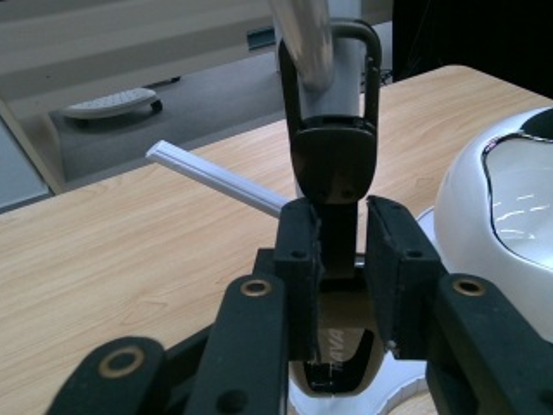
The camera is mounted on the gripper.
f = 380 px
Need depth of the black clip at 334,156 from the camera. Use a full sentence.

Looking through the camera, the black clip at 334,156 is about 9cm away.

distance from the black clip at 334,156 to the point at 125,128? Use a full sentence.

From the black clip at 334,156 to the point at 125,128 it is 187cm.

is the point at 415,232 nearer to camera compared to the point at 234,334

No

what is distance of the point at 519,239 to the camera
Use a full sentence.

The distance between the lens and the point at 519,239 is 24cm.

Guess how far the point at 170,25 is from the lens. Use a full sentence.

The point at 170,25 has a depth from the camera of 126cm.

